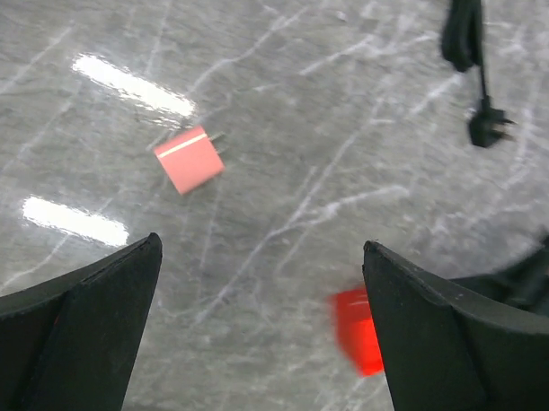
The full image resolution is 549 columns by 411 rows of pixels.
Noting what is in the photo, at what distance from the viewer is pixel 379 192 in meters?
0.36

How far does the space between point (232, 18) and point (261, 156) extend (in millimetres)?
118

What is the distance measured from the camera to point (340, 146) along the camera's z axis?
340 mm

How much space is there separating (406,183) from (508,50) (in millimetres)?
188

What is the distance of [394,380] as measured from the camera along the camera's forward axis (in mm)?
111

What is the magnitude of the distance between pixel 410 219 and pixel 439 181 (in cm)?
5.4

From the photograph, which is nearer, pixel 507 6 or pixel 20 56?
pixel 20 56

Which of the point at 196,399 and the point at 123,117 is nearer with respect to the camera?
the point at 123,117

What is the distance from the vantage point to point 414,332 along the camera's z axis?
0.313 ft

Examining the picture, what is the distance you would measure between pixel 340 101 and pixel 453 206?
7.12 inches

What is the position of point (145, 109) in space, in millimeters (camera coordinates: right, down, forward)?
(-104, -78, 283)

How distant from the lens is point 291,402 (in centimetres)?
37.2

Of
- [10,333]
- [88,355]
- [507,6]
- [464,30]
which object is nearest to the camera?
[10,333]

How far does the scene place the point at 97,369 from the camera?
97 millimetres

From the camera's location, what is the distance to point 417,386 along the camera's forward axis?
0.306ft

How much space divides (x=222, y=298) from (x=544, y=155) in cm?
41.5

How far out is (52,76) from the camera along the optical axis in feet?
0.85

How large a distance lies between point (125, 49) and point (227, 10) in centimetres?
8.9

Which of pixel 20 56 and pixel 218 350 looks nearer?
pixel 20 56

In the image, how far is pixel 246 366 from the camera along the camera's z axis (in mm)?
349

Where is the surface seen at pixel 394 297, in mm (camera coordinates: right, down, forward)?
(38, 29, 111)

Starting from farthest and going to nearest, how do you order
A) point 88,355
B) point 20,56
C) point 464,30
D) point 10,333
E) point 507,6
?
1. point 507,6
2. point 464,30
3. point 20,56
4. point 88,355
5. point 10,333

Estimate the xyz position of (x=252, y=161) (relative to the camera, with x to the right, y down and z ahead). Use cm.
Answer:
(-2.0, -4.0, 31.6)
